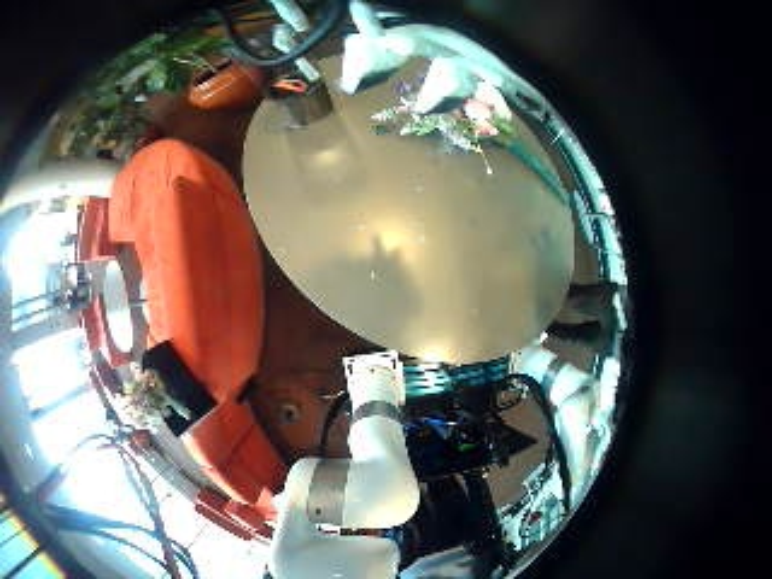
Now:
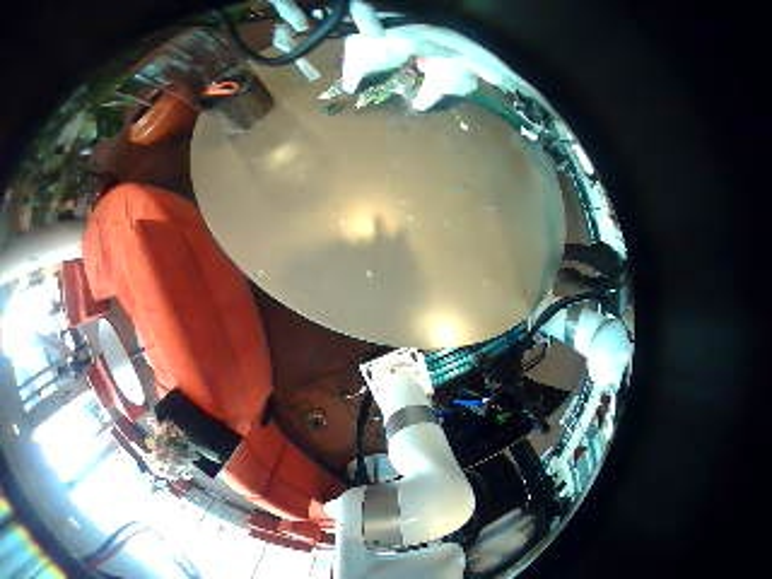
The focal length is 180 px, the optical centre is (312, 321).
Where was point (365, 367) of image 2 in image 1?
[348, 361]
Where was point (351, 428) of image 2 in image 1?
[319, 428]
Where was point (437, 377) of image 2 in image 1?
[411, 389]
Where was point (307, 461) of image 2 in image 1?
[270, 450]
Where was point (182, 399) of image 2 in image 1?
[171, 352]
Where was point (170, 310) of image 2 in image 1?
[185, 266]
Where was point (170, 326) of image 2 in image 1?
[180, 281]
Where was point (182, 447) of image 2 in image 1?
[157, 399]
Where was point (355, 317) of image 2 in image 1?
[351, 310]
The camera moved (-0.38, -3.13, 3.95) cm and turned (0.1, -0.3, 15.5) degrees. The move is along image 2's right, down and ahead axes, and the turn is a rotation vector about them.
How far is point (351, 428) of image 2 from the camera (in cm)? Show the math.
Match in image 1: (319, 428)
Lens distortion: too large to triangulate
Depth by eye ≈ 127.7 cm
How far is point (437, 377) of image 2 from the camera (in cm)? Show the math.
Match in image 1: (411, 389)
Lens distortion: too large to triangulate
Depth by eye ≈ 35.8 cm
